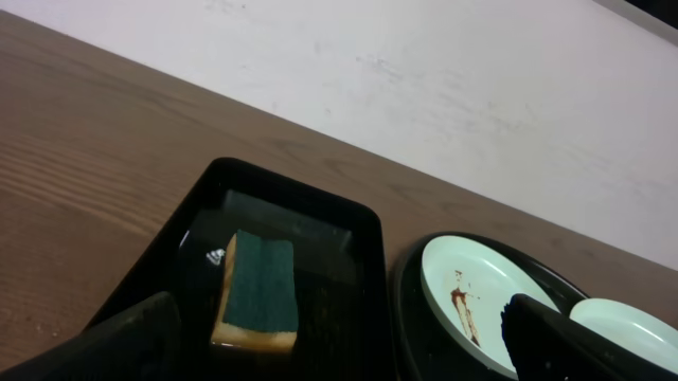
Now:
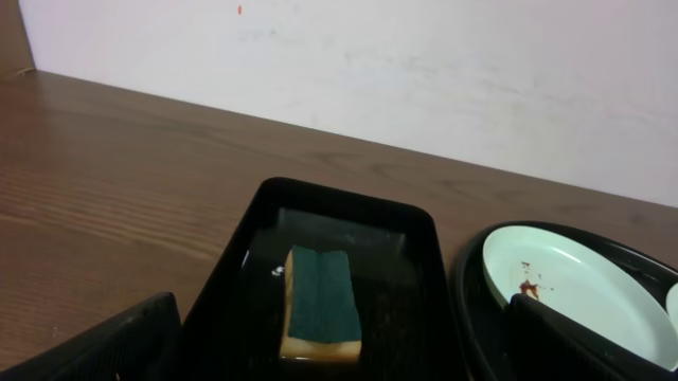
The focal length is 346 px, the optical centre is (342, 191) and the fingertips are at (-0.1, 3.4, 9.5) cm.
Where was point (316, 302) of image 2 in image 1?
[256, 289]
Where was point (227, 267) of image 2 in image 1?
[163, 244]
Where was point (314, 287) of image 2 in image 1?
[255, 274]
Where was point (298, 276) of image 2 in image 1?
[239, 262]
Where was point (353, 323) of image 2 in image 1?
[291, 314]
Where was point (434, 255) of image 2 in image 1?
[377, 255]
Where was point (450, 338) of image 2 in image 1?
[383, 336]
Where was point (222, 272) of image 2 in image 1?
[158, 249]
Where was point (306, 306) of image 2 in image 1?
[245, 293]
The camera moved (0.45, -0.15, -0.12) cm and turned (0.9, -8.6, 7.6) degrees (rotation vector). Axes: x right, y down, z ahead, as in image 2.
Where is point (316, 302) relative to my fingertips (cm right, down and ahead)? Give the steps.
Same point in image 1: (256, 289)
Lens distortion: small
With the camera's turn undone = (256, 289) rotated by (-0.9, 8.6, -7.6) degrees = (323, 300)
Shift in x = 323 - 316 = 7 px, too small to triangulate
Depth by eye ≈ 25.5 cm
Right of the camera = (x - centre x) * depth / focal length = (316 - 342) * 25.5 / 346 = -1.9 cm
Down from the camera = (y - centre y) * depth / focal length = (302 - 191) * 25.5 / 346 = 8.2 cm
Offset = (right, down, depth) - fingertips = (-1.9, 8.2, 25.5) - (-0.1, 3.4, 9.5) = (-1.8, 4.8, 16.0) cm
Is that point where the fingertips would close? no
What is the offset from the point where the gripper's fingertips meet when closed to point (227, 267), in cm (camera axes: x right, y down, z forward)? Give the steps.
Same point in image 1: (163, 244)
Lens distortion: small
With the camera's turn undone = (163, 244) rotated by (-0.9, 8.6, -7.6) degrees = (232, 265)
Shift in x = 232 - 227 = 5 px, too small to triangulate
Depth by eye ≈ 27.7 cm
Right of the camera = (x - centre x) * depth / focal length = (227 - 342) * 27.7 / 346 = -9.2 cm
Down from the camera = (y - centre y) * depth / focal length = (267 - 191) * 27.7 / 346 = 6.1 cm
Offset = (right, down, depth) - fingertips = (-9.2, 6.1, 27.7) - (-0.1, 3.4, 9.5) = (-9.1, 2.7, 18.2) cm
Is that point where the fingertips would close? no
